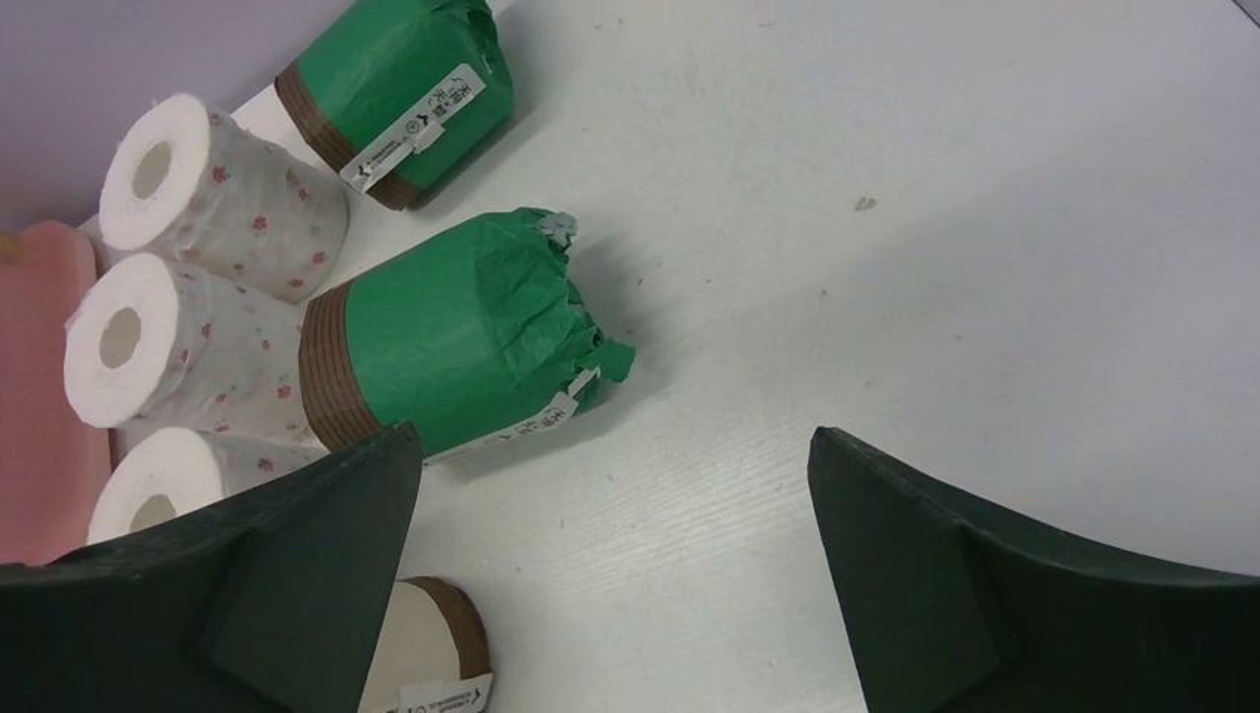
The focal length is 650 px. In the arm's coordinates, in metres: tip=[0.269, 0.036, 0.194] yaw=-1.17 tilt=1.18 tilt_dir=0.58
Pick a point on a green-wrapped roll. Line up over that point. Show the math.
Green-wrapped roll: pixel (456, 345)
Going straight down, the gripper lands at: (777, 486)
Gap right in the image ≈ -0.126 m
Gap up in the image ≈ 0.063 m
Image right, in the arm's axes = (cos(yaw), sin(yaw)) = (cos(-1.17), sin(-1.17)) = (0.390, -0.921)
Image up, in the arm's axes = (-sin(yaw), cos(yaw)) = (0.921, 0.390)
Move = gap right × image right + gap up × image up = -0.126 × (0.390, -0.921) + 0.063 × (0.921, 0.390) = (0.009, 0.141) m
New position = tip + move = (0.269, 0.036) + (0.009, 0.141) = (0.278, 0.177) m
Distance to move = √(0.009² + 0.141²) = 0.141 m
Already lined up (within 0.02 m)? 0.141 ≥ 0.02, so no
